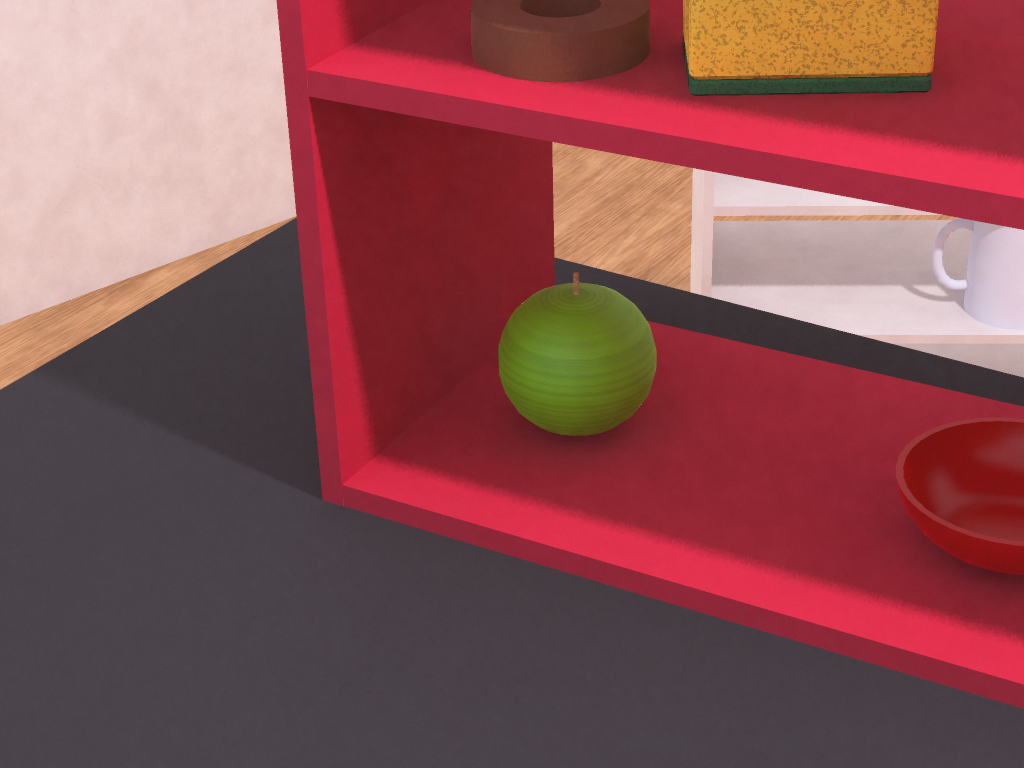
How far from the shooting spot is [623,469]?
2.749 feet

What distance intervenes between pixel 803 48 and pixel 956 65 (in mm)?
71

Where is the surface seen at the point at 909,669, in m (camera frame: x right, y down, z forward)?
(0.152, 0.109, 0.724)

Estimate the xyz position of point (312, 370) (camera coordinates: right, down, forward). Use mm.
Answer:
(-85, -6, 810)

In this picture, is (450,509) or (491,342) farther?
(491,342)

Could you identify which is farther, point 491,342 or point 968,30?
point 491,342

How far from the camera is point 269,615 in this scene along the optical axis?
77.0cm

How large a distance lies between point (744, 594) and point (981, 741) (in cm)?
11.2

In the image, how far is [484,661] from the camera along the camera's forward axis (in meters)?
0.739

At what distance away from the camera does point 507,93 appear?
709 mm

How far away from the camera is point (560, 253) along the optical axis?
2.980 m

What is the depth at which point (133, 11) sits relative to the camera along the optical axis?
2.782 meters

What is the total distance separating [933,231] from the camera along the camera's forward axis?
203.5 cm

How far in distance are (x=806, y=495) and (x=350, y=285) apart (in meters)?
0.216

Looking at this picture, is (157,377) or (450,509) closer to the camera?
(450,509)

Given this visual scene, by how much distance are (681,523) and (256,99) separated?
7.546 ft

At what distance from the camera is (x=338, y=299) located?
796 millimetres

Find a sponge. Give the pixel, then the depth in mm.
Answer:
[808, 46], 690 mm
